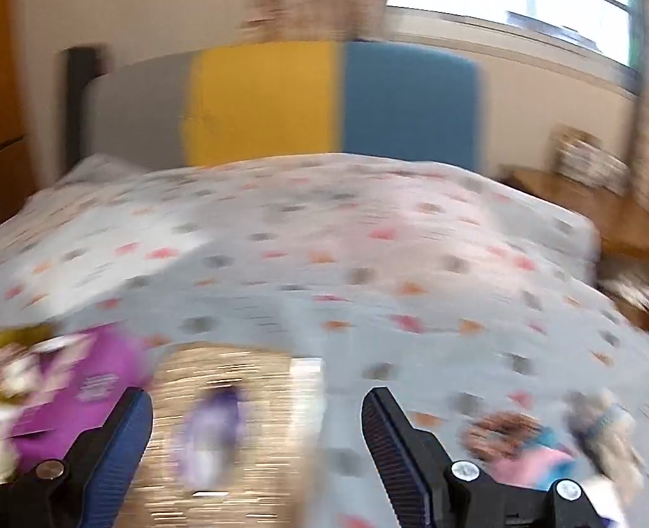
Judging by eye, the surface at [17, 203] is 1182 mm from the camera.
The surface at [587, 259] appears at a camera distance of 681 mm.
Measured from the camera, the surface at [28, 361] is 307 mm away.
Seen from the camera, the surface at [27, 343] lies at a depth of 336 mm.
The surface at [433, 398] and the surface at [170, 14] differ in depth, and the closer of them is the surface at [433, 398].
The surface at [361, 481] appears at a camera distance of 281 mm.
